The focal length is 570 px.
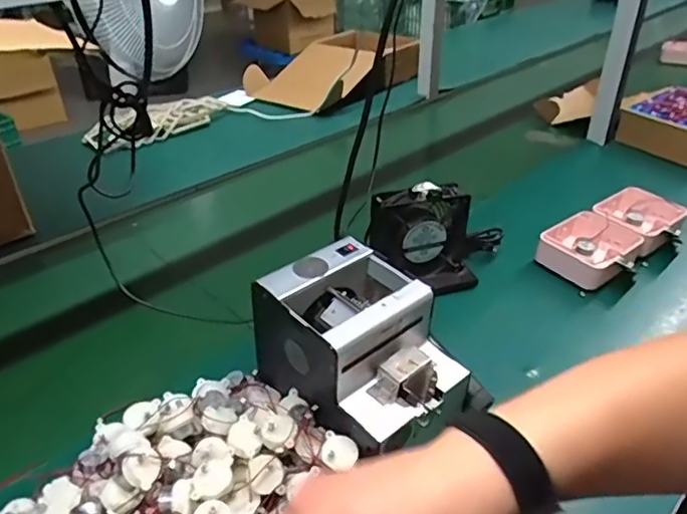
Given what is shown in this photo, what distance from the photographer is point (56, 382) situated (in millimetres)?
616

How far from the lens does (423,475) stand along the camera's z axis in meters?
0.276

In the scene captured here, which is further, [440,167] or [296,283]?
[440,167]

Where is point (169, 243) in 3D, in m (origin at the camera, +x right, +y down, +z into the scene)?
(-0.411, -0.032, 1.337)

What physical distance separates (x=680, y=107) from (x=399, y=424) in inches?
34.90

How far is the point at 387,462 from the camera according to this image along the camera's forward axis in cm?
28.7

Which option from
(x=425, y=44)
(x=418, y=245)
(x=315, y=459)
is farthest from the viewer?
(x=425, y=44)

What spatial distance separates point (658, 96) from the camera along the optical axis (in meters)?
1.100

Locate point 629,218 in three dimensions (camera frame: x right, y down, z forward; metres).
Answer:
(0.418, -0.057, 0.830)

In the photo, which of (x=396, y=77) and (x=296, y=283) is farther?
(x=396, y=77)

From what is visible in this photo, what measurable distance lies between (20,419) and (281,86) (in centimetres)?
108.3

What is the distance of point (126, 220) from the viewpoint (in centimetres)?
95.0

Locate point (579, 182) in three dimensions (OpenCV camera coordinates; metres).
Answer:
(0.484, -0.154, 1.165)

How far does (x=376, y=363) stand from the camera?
21.32 inches

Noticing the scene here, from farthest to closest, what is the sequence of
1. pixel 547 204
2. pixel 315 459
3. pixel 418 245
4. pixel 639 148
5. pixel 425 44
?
pixel 425 44
pixel 547 204
pixel 639 148
pixel 418 245
pixel 315 459

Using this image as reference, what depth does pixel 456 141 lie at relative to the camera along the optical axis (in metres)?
1.227

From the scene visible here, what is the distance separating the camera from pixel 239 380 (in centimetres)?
59.3

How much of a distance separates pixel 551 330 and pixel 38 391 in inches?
24.51

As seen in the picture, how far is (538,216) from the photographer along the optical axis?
48.59 inches

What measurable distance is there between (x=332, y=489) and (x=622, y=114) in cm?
101.7

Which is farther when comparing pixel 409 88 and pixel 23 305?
pixel 409 88

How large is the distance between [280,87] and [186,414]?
1.110 meters

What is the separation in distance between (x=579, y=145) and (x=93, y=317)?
0.939 meters
